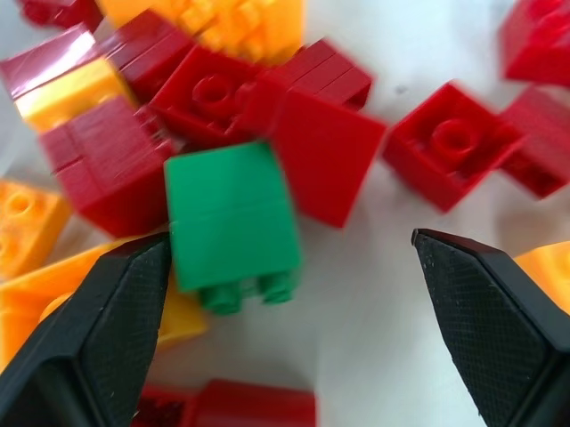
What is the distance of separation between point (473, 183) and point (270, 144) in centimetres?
6.3

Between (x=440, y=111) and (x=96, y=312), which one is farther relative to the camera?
(x=440, y=111)

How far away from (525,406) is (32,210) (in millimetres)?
135

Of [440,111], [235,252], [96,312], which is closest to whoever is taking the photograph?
[96,312]

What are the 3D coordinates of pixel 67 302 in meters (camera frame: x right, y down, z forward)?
(-0.040, 0.017, 0.065)

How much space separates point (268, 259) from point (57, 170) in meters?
0.06

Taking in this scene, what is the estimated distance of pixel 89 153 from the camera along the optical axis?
0.322 feet

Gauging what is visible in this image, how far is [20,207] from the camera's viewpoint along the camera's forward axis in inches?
4.42

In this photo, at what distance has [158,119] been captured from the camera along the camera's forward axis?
0.12m

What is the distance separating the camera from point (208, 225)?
90 millimetres

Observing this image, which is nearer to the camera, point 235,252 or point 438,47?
point 235,252

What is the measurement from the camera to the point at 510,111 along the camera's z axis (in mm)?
121

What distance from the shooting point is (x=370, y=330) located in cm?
10.9

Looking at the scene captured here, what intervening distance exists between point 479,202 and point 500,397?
0.07 meters

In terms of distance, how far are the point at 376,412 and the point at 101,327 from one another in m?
0.08

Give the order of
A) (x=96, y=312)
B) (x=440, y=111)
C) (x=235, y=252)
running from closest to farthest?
(x=96, y=312), (x=235, y=252), (x=440, y=111)

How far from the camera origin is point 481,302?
7.2 centimetres

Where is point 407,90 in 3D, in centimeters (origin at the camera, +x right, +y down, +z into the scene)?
(5.1, -4.9, 13.9)

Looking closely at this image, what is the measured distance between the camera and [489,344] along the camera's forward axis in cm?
6.9

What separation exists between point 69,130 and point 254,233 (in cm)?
6.3

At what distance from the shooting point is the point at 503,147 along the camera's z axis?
4.41 inches

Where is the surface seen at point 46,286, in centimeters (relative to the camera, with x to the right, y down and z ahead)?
(-6.5, 2.0, 9.7)
